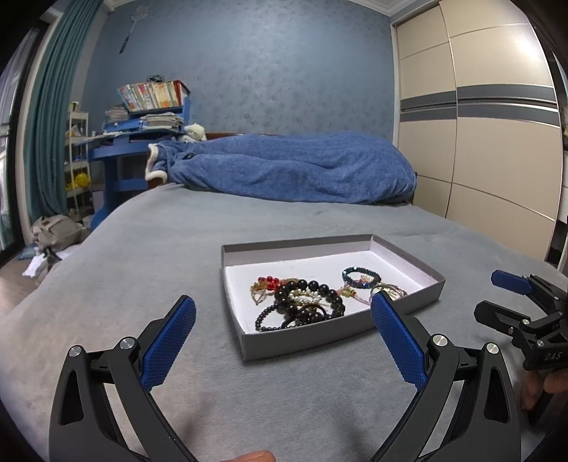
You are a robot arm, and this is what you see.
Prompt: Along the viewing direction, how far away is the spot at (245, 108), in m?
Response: The depth is 1.581m.

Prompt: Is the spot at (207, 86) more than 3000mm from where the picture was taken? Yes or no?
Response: No.

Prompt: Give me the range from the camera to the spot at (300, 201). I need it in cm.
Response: Somewhere near 100.8cm.

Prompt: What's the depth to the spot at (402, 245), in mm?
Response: Estimated at 488mm.

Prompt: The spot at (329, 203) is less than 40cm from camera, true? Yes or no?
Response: No.

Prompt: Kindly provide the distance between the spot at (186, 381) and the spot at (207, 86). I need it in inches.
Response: approx 77.2in

